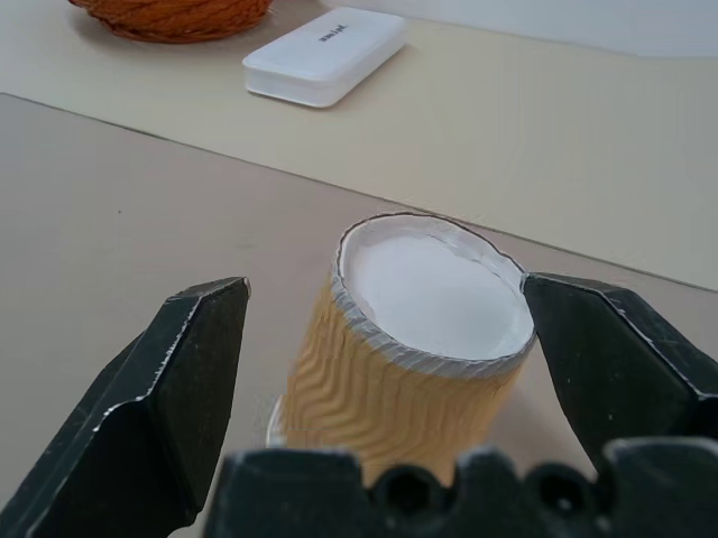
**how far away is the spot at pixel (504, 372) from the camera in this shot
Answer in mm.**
Approx. 98 mm

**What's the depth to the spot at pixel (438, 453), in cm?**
Approx. 10.1 cm

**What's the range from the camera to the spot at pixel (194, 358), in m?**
Approx. 0.068 m

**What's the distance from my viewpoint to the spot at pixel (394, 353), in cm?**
Approx. 9.1 cm

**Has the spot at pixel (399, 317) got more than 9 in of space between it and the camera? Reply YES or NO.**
NO

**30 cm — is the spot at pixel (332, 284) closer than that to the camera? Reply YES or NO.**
YES

